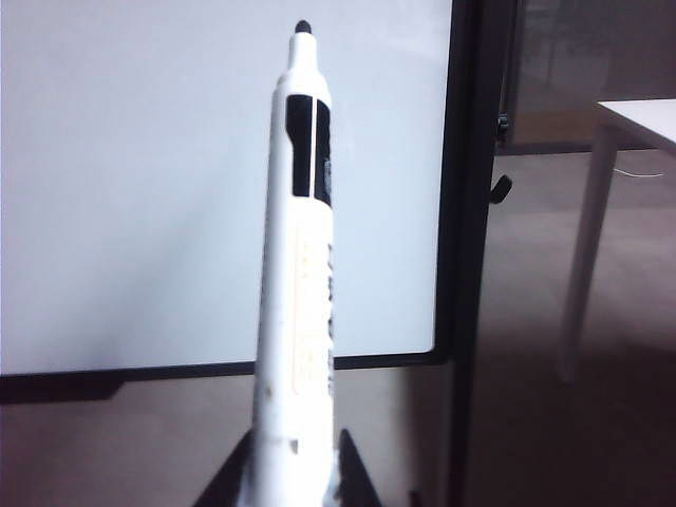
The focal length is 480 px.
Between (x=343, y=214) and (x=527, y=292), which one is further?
(x=527, y=292)

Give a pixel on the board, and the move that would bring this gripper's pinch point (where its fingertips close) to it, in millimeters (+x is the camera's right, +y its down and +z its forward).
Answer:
(137,180), offset (-157, -95, 292)

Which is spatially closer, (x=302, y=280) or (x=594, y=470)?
(x=302, y=280)

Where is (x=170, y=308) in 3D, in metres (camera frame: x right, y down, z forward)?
(-0.159, 0.052, 0.442)

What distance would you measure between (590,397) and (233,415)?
3.248 ft

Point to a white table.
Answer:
(624, 127)

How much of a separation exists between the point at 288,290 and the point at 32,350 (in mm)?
479

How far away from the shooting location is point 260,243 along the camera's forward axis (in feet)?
1.364

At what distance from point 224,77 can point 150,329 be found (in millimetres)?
241

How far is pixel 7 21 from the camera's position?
326 millimetres

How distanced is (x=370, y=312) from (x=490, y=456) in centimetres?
92.7

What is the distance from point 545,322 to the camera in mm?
1643

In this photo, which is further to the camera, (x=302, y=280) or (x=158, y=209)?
(x=158, y=209)

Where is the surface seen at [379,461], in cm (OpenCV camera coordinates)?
(8.8, 51.8, 119.4)

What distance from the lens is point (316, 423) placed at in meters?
0.076

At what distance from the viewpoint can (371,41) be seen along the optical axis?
0.343m

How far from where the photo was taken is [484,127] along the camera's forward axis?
0.363 metres

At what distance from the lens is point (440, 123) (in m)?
0.371

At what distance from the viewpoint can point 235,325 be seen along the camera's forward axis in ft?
1.485
